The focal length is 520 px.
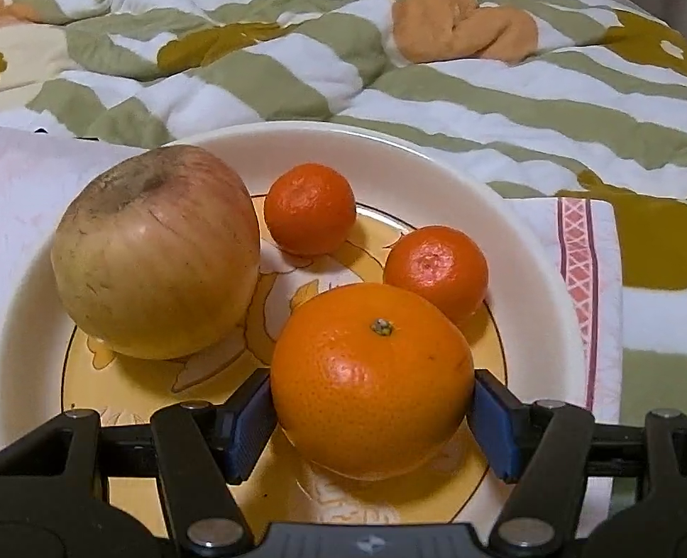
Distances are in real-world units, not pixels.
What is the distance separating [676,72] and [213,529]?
86.6cm

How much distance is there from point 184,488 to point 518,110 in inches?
24.48

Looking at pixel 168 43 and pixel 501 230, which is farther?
pixel 168 43

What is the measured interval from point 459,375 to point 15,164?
27.3cm

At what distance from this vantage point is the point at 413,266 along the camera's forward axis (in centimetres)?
17.9

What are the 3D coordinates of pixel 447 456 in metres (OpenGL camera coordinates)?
(0.033, -0.058, -0.165)

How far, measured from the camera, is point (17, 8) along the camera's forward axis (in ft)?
2.421

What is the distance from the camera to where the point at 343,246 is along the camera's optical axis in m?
0.217

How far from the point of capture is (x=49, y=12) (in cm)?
75.0

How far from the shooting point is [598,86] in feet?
2.026

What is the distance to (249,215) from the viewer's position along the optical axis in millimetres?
162

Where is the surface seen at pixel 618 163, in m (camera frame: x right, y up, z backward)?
(0.311, 0.129, -0.534)

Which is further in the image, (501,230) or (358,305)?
(501,230)

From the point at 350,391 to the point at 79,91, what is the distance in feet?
2.163

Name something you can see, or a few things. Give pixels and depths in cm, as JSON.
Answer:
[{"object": "large apple", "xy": [155, 250], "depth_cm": 14.2}, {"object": "cream plate", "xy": [539, 271], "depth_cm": 17.7}, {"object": "big orange", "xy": [372, 377], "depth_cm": 11.8}]

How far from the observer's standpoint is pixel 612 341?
0.632 ft

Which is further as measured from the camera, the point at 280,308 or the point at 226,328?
the point at 280,308

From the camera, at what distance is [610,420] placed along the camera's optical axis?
0.556 feet
